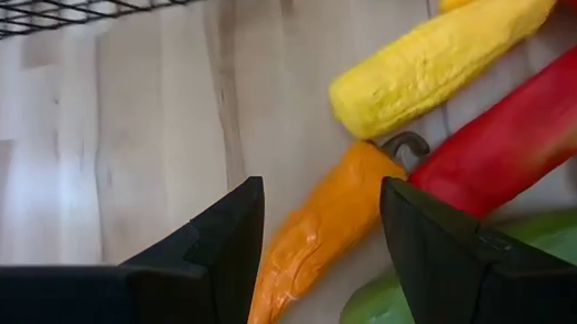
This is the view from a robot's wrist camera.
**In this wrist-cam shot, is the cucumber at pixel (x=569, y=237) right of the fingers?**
Yes.

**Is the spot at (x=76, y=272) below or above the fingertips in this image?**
Below.

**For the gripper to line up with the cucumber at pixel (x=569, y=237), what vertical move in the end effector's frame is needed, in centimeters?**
3.5 centimeters down.

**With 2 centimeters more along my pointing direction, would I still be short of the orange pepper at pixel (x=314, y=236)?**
Yes.

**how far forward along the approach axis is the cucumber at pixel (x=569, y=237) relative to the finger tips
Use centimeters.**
2.4 centimeters.

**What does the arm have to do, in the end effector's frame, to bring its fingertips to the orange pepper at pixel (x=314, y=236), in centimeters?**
0.1 centimeters right, then 5.2 centimeters down, then 4.7 centimeters forward.

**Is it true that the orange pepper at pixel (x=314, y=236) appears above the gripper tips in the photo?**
No.

